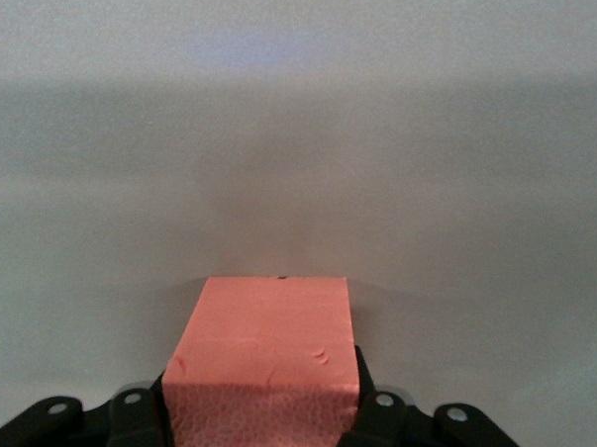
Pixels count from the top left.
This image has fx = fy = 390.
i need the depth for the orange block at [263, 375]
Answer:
11.6 centimetres
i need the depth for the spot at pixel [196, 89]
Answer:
12.7 centimetres
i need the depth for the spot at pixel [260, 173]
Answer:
14.0 centimetres
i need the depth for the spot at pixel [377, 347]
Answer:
17.4 centimetres
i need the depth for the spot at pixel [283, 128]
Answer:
13.2 centimetres
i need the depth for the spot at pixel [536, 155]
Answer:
13.3 centimetres
